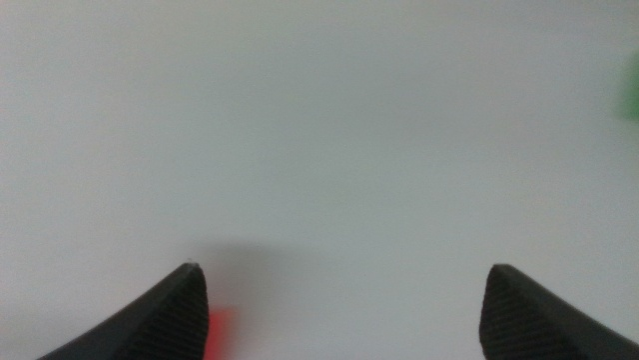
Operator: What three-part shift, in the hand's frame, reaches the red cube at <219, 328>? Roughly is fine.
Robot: Left 8 centimetres; down 13 centimetres; forward 16 centimetres.
